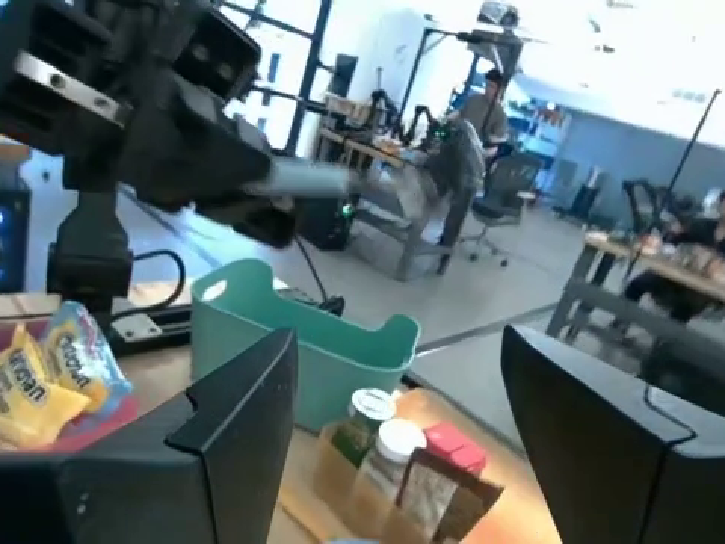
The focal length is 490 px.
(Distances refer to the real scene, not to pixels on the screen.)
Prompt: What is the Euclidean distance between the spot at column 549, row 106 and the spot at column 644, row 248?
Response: 9ft

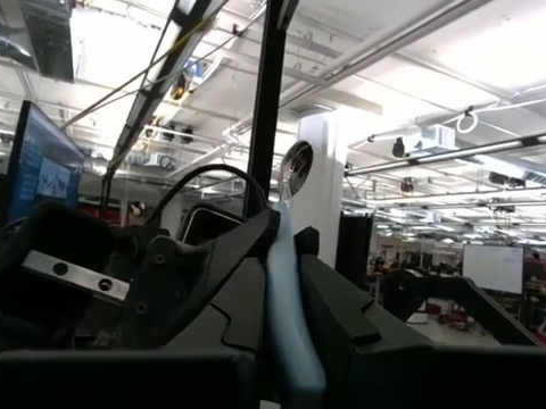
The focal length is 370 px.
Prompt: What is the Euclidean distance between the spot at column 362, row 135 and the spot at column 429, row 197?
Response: 5ft

